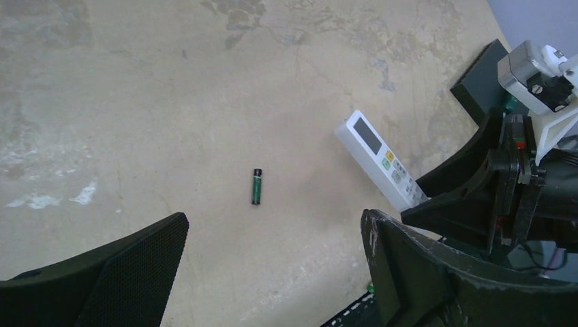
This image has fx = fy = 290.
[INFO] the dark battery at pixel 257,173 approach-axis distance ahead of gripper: 14.6 centimetres
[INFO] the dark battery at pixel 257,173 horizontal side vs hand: left
